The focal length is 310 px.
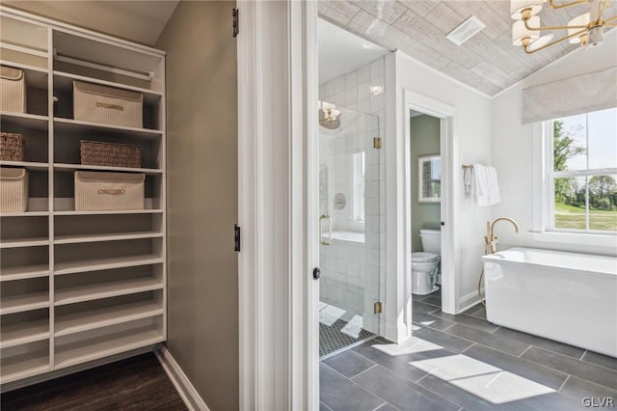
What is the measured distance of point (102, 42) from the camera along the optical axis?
1.95 metres

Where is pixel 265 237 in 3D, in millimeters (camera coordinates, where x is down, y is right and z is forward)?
(112, -149, 1069)

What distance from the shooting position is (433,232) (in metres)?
4.07

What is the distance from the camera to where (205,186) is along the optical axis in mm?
1538

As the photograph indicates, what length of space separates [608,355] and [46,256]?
4.08 meters

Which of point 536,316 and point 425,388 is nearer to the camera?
point 425,388

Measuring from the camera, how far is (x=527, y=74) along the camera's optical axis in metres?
3.39

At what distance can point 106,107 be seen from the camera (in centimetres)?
203

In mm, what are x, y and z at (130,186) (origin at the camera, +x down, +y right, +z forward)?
(-128, -1212, 2098)

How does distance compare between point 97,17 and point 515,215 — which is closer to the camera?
point 97,17

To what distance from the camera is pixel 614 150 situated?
9.78 ft

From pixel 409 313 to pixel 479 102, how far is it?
2534mm

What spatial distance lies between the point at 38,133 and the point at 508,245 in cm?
447

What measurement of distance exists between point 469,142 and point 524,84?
0.92m

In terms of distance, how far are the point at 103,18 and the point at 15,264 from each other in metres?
1.69

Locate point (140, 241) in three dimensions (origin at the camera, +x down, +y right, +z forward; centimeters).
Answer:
(28, -132, 241)

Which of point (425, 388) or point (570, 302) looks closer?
point (425, 388)

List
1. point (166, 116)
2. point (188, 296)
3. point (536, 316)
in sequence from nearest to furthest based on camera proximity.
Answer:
point (188, 296) → point (166, 116) → point (536, 316)

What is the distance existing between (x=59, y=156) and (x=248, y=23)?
1.83m

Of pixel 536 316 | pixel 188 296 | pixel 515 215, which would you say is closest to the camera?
pixel 188 296

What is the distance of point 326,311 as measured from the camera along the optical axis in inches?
112

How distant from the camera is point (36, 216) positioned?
6.61ft

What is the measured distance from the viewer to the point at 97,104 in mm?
1989
